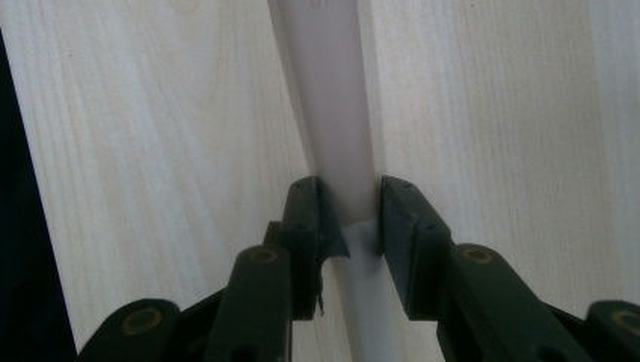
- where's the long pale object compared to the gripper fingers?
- it's between the two gripper fingers.
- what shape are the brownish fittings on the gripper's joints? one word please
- round
- Need depth of the spot at pixel (613, 217) from the camera. Answer in a sentence.
- It's 0.116 metres away.
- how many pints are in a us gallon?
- 8 pints
- Could you figure out which of the spot at pixel (526, 257) and the spot at pixel (350, 269) is farther away? Answer in a sentence.
- That would be the spot at pixel (526, 257).
- Say the depth of the spot at pixel (86, 151). Answer in a sentence.
- That's 0.115 metres.
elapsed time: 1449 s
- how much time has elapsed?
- 1449 seconds have elapsed.
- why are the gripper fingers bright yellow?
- they aren't, they're black
- So how far away from us is the spot at pixel (341, 113) in this picture? Tell me briefly.
- 0.090 metres, roughly.
